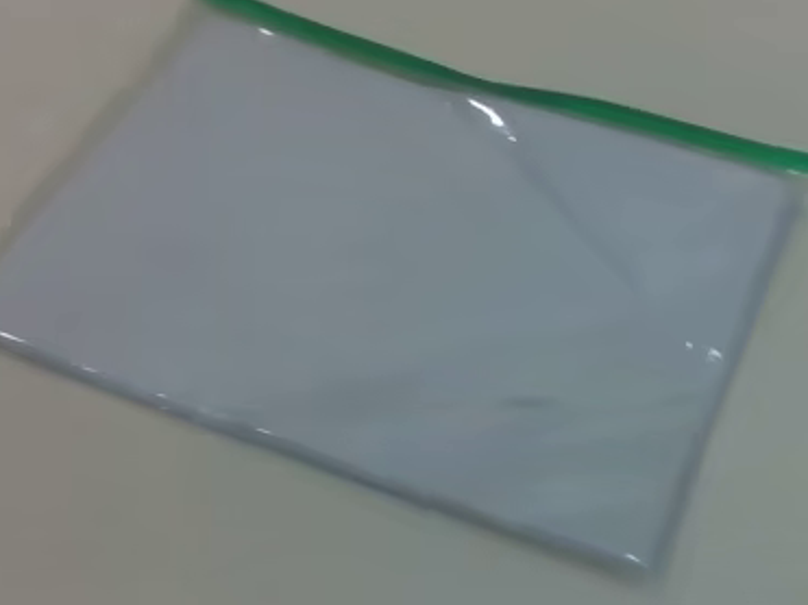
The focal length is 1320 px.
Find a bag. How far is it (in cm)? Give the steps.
Pixel: (397, 299)
Edge pixels: (81, 146), (732, 369)
Span in the image = sqrt((732 - 81)^2 + (369 - 146)^2) = 688 px
Actual span ≈ 31.2 cm
Depth = focal length * actual span / span in the image = 1320 * 31.2 / 688 = 59.9 cm
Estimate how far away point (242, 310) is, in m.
0.569
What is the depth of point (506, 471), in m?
0.540
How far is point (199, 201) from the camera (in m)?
0.598
